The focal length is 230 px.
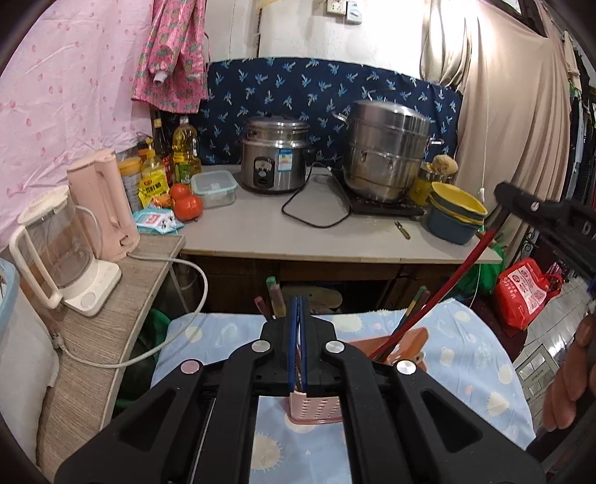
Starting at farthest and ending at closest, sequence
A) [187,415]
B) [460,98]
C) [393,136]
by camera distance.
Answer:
[460,98], [393,136], [187,415]

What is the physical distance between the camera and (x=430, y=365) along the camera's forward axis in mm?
333

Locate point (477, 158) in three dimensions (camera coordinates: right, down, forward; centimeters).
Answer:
(83.3, -38.6, 77.4)

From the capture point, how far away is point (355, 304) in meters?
1.08

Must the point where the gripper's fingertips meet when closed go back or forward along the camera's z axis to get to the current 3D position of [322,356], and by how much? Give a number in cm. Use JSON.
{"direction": "back", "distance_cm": 5.5}

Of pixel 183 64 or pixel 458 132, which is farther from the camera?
pixel 458 132

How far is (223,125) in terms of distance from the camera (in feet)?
2.99

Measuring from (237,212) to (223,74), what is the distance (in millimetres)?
641

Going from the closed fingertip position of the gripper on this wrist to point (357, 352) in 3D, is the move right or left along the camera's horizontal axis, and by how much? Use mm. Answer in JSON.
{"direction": "right", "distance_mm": 21}

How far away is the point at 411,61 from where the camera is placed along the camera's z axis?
787mm

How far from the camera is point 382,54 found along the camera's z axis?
30.75 inches

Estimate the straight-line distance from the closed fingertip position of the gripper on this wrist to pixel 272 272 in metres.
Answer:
0.62

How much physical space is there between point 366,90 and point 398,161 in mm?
446

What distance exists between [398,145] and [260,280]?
62.3cm

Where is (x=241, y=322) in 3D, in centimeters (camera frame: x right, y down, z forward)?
(-10.7, 15.3, 40.5)

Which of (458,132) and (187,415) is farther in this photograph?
(458,132)

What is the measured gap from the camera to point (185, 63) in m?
0.60

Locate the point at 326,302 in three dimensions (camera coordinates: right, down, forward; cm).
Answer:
(12.8, 27.6, 101.5)

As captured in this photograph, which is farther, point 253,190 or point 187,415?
point 253,190

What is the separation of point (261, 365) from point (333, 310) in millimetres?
998

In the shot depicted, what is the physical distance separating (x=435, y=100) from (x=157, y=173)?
1.18 m

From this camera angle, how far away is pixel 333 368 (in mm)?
71

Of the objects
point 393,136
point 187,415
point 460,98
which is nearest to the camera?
point 187,415

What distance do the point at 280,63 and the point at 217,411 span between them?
1.04 meters

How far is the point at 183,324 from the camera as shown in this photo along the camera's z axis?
389 mm

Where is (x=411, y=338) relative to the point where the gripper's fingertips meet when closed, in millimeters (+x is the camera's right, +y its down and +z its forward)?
(156, 99, 138)

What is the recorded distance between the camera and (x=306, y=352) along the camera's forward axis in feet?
0.26
